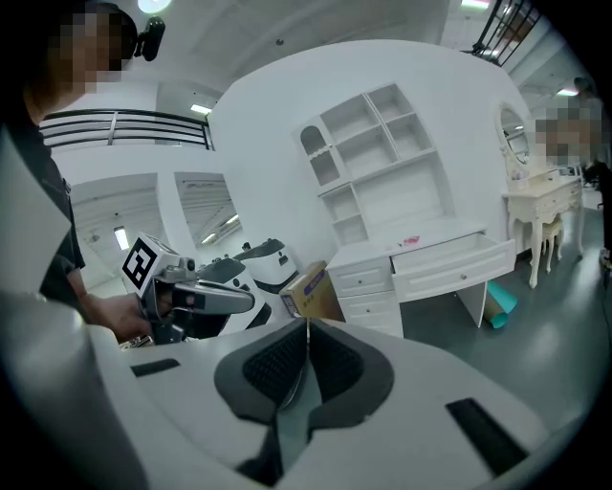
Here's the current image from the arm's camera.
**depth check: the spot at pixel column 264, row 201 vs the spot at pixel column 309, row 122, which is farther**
the spot at pixel column 264, row 201

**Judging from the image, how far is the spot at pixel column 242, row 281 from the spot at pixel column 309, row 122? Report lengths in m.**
1.37 meters

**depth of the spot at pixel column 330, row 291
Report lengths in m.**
1.41 meters

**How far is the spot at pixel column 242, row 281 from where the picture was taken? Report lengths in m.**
0.90 meters

